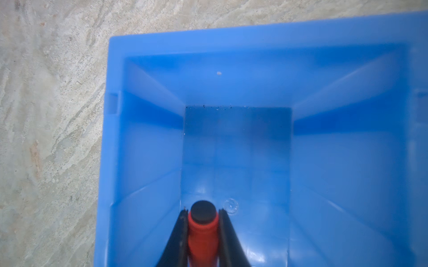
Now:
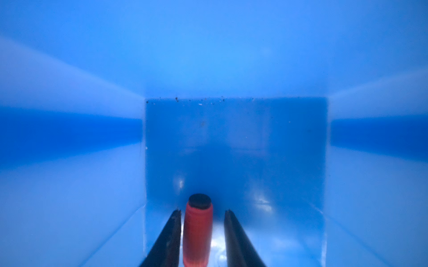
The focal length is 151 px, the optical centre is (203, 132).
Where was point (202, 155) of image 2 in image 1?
[217, 139]
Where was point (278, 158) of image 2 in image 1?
[263, 142]
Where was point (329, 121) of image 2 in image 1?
[292, 120]
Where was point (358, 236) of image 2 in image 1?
[300, 180]
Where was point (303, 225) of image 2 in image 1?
[278, 184]
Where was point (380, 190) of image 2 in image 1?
[305, 151]
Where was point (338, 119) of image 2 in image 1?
[294, 119]
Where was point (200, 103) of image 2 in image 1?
[217, 109]
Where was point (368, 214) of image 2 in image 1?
[302, 165]
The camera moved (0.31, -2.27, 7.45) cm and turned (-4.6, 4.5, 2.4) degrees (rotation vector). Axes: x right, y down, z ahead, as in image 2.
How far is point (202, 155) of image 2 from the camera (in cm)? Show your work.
Match in image 1: (217, 139)
Lens distortion: small
Corrected for the turn = (217, 139) rotated by (4.6, -4.5, -2.4) degrees = (205, 127)
Shift in y = 127 - 155 = -28 px
Pixels from centre = 127 - 132 = -5 px
Depth = (focal length · move down - pixels from centre · move ahead) / shift = (151 · (-2.27) - (-5) · 7.45) / (-28) = (-342.77 - (-37.25)) / (-28) = -305.52 / (-28) = 10.9 cm
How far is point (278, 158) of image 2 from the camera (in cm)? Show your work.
Match in image 1: (263, 142)
Lens distortion: small
Corrected for the turn = (263, 142) rotated by (4.6, -4.5, -2.4) degrees = (250, 128)
Shift in y = 128 - 158 = -30 px
Pixels from centre = 128 - 132 = -4 px
Depth = (focal length · move down - pixels from centre · move ahead) / shift = (151 · (-2.27) - (-4) · 7.45) / (-30) = (-342.77 - (-29.8)) / (-30) = -312.97 / (-30) = 10.4 cm
